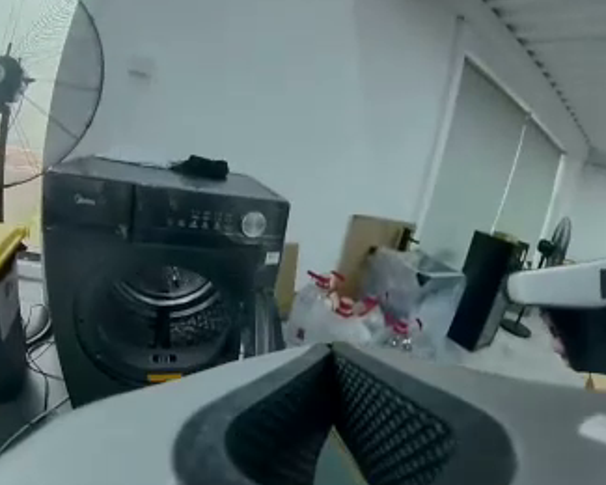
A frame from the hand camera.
As the crow flies, the machine at (166, 280) to the point at (340, 327) is 77 cm.
Between the point at (429, 245) and the machine at (166, 280), the one lying at greater depth is the point at (429, 245).
The point at (340, 327) lies at roughly 118 cm from the camera.
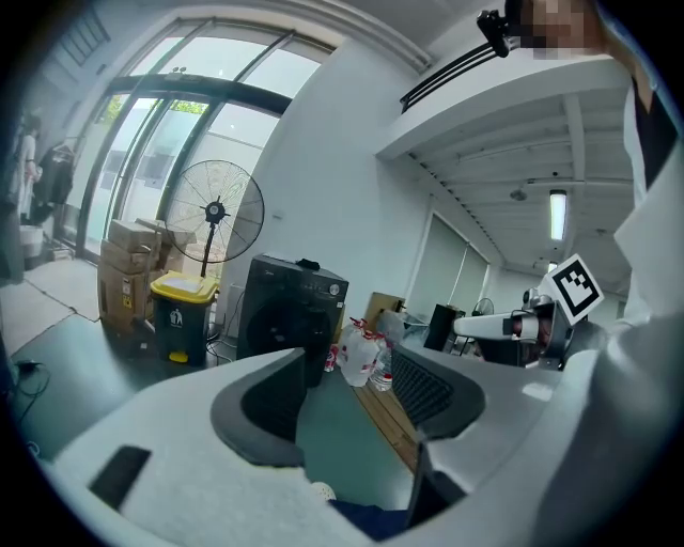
As the crow flies, the standing fan at (215, 215) to the point at (254, 312) is 83 cm.
Between the point at (254, 290) and the standing fan at (215, 215), the one lying at greater depth is the standing fan at (215, 215).
The point at (431, 213) lies at roughly 231 cm from the camera.
